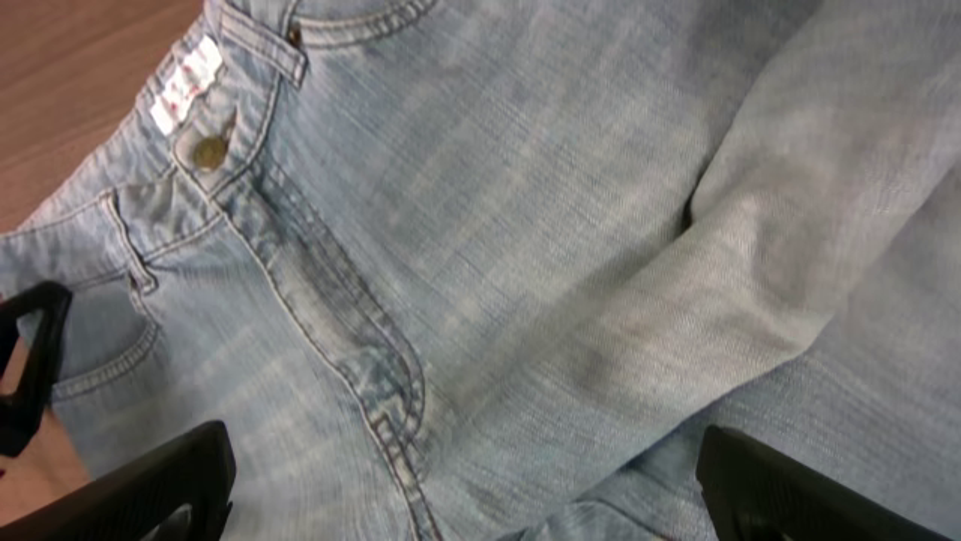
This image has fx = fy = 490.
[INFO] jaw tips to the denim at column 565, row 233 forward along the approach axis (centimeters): 9
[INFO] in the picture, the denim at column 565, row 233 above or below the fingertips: above
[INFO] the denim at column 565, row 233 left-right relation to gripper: right
